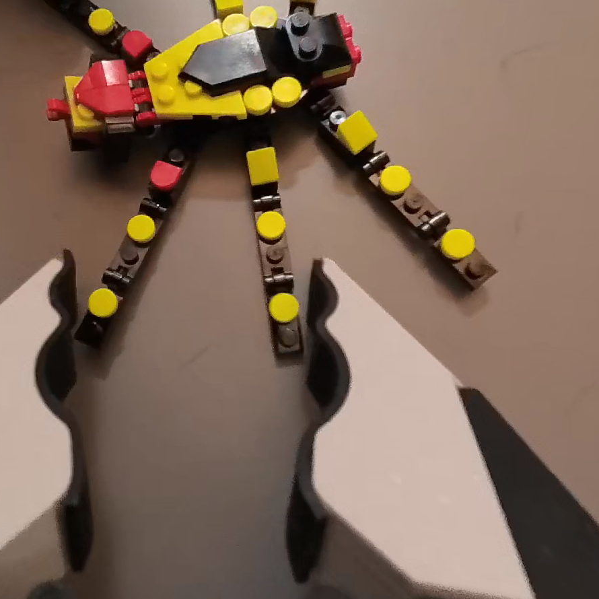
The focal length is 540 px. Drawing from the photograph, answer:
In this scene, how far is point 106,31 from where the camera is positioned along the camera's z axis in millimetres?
166

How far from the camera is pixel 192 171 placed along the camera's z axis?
0.538ft

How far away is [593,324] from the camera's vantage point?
0.163 metres

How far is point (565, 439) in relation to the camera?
155 mm

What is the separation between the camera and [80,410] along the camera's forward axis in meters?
0.145

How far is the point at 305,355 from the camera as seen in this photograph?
0.154 meters

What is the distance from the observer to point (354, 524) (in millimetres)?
70

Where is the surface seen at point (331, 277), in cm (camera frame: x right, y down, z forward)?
(0.5, -0.5, 12.4)

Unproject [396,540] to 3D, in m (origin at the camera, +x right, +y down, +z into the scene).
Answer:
(0.011, 0.029, 0.069)

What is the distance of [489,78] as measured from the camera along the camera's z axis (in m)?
0.179

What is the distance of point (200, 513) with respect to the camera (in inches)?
5.57

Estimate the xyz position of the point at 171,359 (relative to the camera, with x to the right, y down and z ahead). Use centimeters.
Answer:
(-3.8, 1.7, 15.1)
